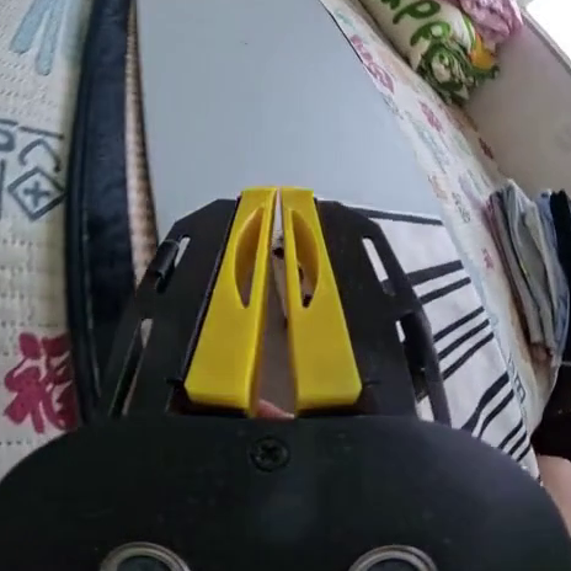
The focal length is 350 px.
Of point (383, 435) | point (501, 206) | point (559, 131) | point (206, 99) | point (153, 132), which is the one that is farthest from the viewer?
point (559, 131)

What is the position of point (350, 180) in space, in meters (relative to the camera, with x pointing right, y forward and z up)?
(0.078, 0.393, 0.122)

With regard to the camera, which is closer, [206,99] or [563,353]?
[206,99]

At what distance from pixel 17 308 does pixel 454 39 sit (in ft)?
5.380

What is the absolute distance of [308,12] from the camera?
575 mm

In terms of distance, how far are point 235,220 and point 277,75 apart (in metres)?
0.374

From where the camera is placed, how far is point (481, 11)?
41.22 inches

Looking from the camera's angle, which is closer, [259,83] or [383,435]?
[383,435]

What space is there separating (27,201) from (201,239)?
16.2 centimetres

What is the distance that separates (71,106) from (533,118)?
192.6cm

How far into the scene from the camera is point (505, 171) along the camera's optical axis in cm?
150.0

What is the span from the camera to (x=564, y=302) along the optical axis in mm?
685

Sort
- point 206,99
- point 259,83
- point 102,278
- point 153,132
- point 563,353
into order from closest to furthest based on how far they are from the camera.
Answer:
point 102,278, point 153,132, point 206,99, point 259,83, point 563,353

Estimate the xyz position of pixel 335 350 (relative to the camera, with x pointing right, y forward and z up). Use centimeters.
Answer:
(1.1, 7.6, -1.4)

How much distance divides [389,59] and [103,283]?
1186 millimetres

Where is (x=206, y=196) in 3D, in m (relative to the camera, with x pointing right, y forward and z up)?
(-0.061, 0.252, 0.066)

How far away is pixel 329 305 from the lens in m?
0.083

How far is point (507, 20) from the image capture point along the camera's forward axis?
1108 millimetres

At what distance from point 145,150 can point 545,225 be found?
0.954m

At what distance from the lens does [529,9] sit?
1.368 meters

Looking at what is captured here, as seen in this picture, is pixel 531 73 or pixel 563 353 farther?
pixel 531 73

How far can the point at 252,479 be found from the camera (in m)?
0.053

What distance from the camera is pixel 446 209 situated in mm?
636
